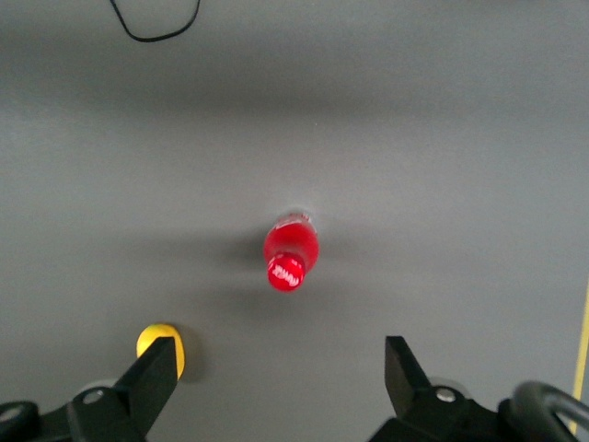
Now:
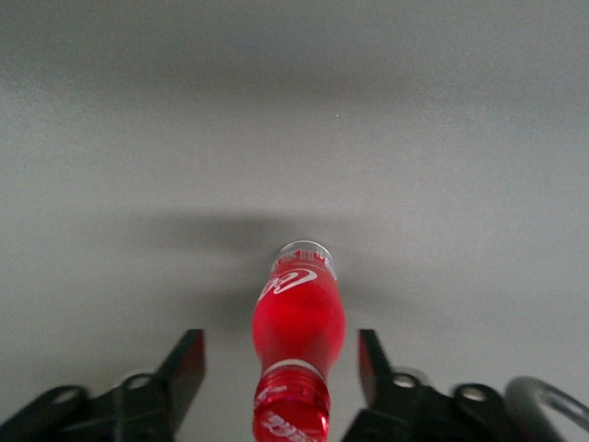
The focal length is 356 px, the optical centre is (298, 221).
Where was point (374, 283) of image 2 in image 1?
[344, 238]
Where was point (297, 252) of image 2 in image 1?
[290, 214]
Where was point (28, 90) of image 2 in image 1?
[112, 113]
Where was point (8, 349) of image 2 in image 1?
[94, 290]
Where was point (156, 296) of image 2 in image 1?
[196, 251]
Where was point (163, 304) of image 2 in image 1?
[200, 256]
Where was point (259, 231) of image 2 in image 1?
[266, 204]
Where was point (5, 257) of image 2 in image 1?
[93, 226]
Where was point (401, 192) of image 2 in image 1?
[360, 176]
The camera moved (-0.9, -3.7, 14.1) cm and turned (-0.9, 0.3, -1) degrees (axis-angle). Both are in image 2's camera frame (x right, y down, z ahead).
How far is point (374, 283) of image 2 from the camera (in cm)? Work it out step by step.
In image 1: (344, 238)
Lens distortion: small
Corrected for the turn = (344, 238) rotated by (0.9, -0.3, 1) degrees = (342, 233)
Shift in y = 233 - 283 = -50 px
Pixels from centre = 233 - 221 = 12 px
Depth = (focal length · move down - pixels from centre · move ahead) / shift = (356 · (-3.7) - 12 · 14.1) / (-50) = (-1317.2 - 169.2) / (-50) = -1486.4 / (-50) = 29.7 cm
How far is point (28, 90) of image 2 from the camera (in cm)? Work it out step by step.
In image 1: (112, 113)
Lens distortion: small
Corrected for the turn = (112, 113) rotated by (0.9, -0.3, 1) degrees = (111, 103)
Shift in x = 111 - 28 = 83 px
Pixels from centre = 111 - 298 = -187 px
Depth = (focal length · move right - pixels from centre · move ahead) / shift = (356 · (-0.9) - (-187) · 14.1) / 83 = (-320.4 - (-2636.7)) / 83 = 2316.3 / 83 = 27.9 cm
